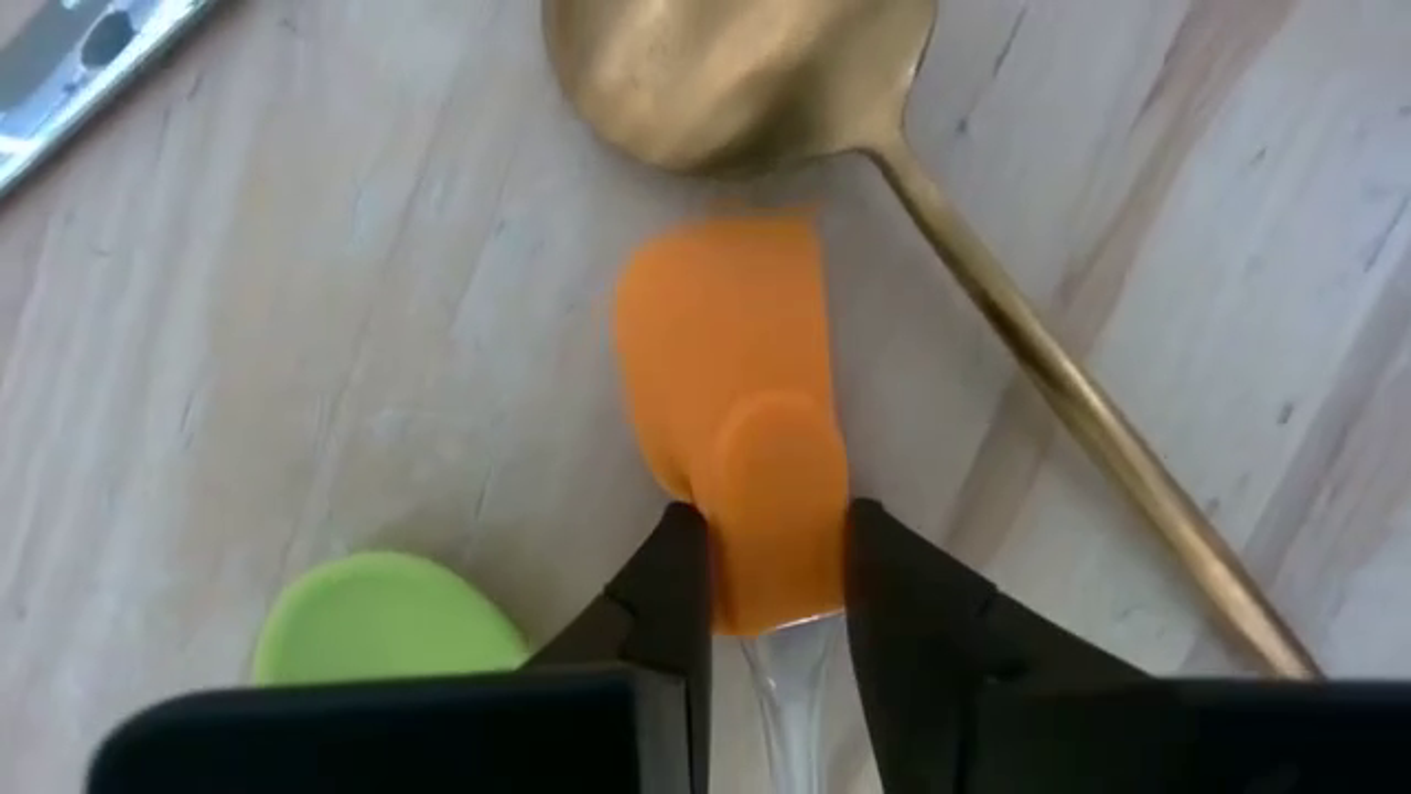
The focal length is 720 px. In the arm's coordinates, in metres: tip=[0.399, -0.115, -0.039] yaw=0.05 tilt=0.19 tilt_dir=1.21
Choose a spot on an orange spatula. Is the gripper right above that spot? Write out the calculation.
Orange spatula: pixel (739, 451)
Where the gripper would land: (777, 529)
Error right in the image ≈ -0.007 m
Error up in the image ≈ 0.014 m
Image right, in the arm's axes = (cos(yaw), sin(yaw)) = (cos(0.05), sin(0.05)) = (0.999, 0.050)
Image up, in the arm's axes = (-sin(yaw), cos(yaw)) = (-0.050, 0.999)
Move = error right × image right + error up × image up = -0.007 × (0.999, 0.050) + 0.014 × (-0.050, 0.999) = (-0.008, 0.014) m
Target = tip + move = (0.399, -0.115) + (-0.008, 0.014) = (0.391, -0.101) m
Distance to move = √((-0.008)² + 0.014²) = 0.016 m
Lined up (within 0.02 m)? 0.016 < 0.02, so yes
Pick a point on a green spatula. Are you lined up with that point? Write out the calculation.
Green spatula: pixel (380, 625)
Where the gripper would land: (777, 529)
Error right in the image ≈ -0.061 m
Error up in the image ≈ -0.013 m
Image right, in the arm's axes = (cos(yaw), sin(yaw)) = (cos(0.05), sin(0.05)) = (0.999, 0.050)
Image up, in the arm's axes = (-sin(yaw), cos(yaw)) = (-0.050, 0.999)
Move = error right × image right + error up × image up = -0.061 × (0.999, 0.050) + (-0.013) × (-0.050, 0.999) = (-0.060, -0.016) m
Target = tip + move = (0.399, -0.115) + (-0.060, -0.016) = (0.339, -0.131) m
Distance to move = √((-0.060)² + (-0.016)²) = 0.062 m
Lined up (within 0.02 m)? 0.062 ≥ 0.02, so no
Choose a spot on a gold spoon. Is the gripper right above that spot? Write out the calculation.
Gold spoon: pixel (739, 78)
Where the gripper would land: (777, 529)
Error right in the image ≈ -0.007 m
Error up in the image ≈ 0.064 m
Image right, in the arm's axes = (cos(yaw), sin(yaw)) = (cos(0.05), sin(0.05)) = (0.999, 0.050)
Image up, in the arm's axes = (-sin(yaw), cos(yaw)) = (-0.050, 0.999)
Move = error right × image right + error up × image up = -0.007 × (0.999, 0.050) + 0.064 × (-0.050, 0.999) = (-0.010, 0.064) m
Target = tip + move = (0.399, -0.115) + (-0.010, 0.064) = (0.389, -0.051) m
Distance to move = √((-0.010)² + 0.064²) = 0.065 m
Lined up (within 0.02 m)? 0.065 ≥ 0.02, so no
